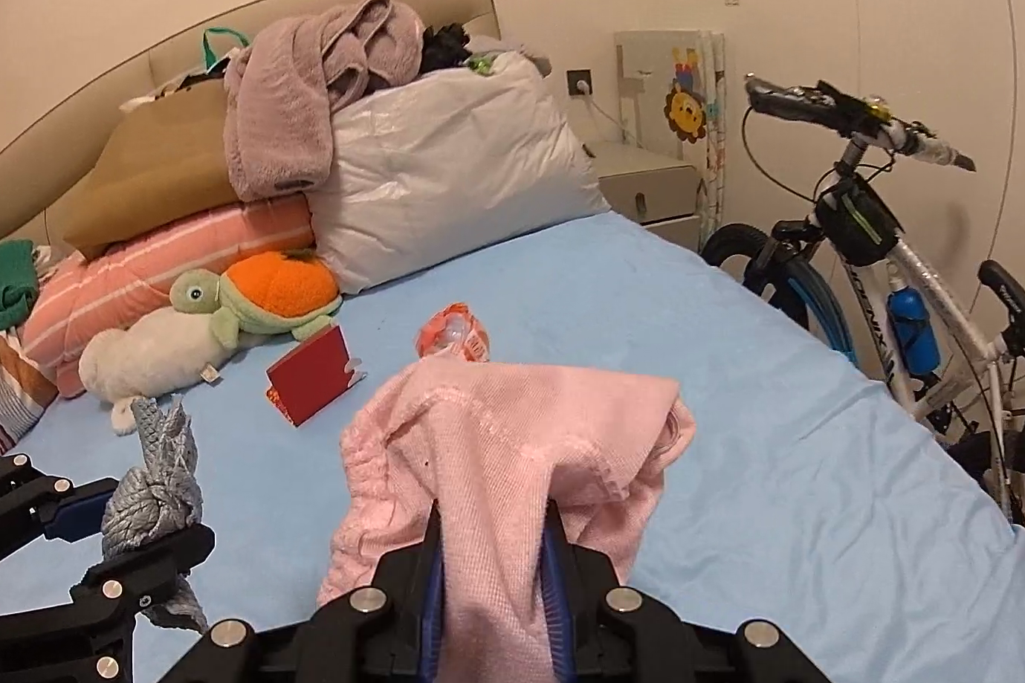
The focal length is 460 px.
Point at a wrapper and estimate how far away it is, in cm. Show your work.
Position in the image: (457, 335)
Edges: (421, 329), (487, 333)
Size in pixels = sqrt((487 - 421)^2 + (333 - 329)^2) = 66 px
Actual size: about 6.5 cm
Distance = focal length * actual size / size in pixels = 460 * 6.5 / 66 = 45.3 cm
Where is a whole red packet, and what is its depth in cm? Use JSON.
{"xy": [312, 376], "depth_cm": 44.4}
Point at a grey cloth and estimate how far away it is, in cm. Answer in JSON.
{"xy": [156, 495], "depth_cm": 12.5}
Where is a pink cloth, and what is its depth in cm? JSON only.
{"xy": [516, 458], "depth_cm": 10.9}
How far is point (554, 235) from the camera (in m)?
0.714
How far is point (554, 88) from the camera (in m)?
1.178
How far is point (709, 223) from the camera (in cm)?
121.5
